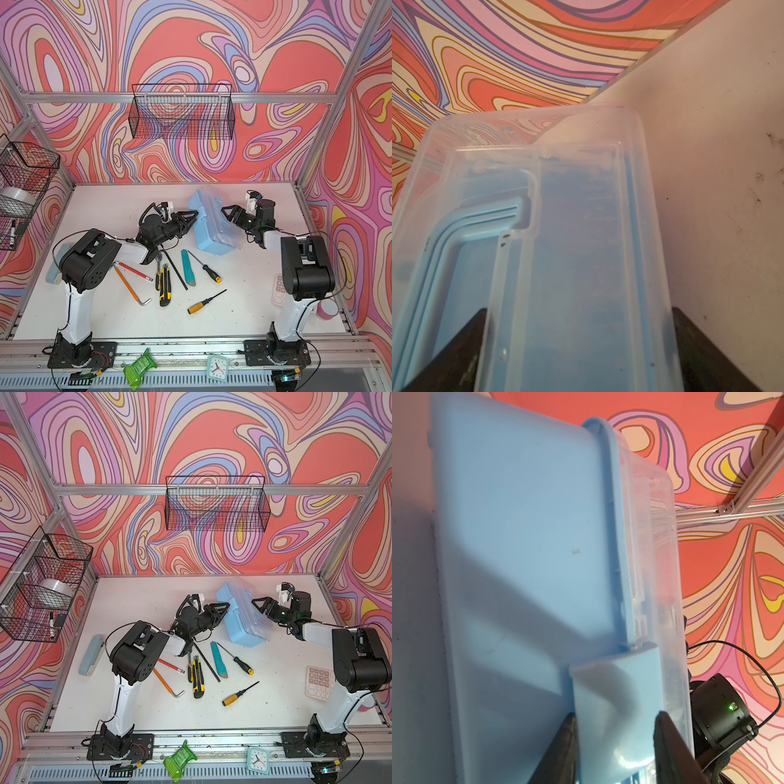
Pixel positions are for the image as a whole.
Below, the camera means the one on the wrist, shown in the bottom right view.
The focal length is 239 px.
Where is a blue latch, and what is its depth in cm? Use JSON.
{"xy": [611, 696], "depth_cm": 9.8}
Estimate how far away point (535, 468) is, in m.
0.091
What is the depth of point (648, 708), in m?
0.108
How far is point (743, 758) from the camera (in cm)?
57.1
